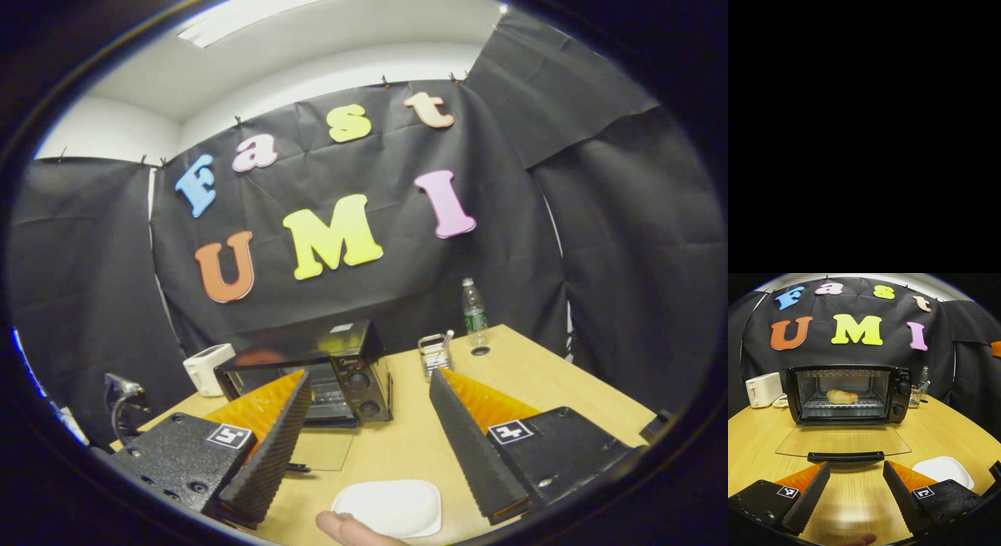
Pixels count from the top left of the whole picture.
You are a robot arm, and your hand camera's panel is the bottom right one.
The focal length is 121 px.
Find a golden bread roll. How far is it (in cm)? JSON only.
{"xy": [841, 396], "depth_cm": 32.9}
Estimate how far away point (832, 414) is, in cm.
34.5
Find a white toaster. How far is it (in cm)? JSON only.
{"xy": [763, 389], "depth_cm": 39.6}
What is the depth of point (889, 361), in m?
0.727
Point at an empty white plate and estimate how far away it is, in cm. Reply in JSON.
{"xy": [942, 470], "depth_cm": 17.4}
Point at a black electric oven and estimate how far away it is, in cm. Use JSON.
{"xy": [900, 394], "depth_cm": 30.6}
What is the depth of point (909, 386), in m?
0.295
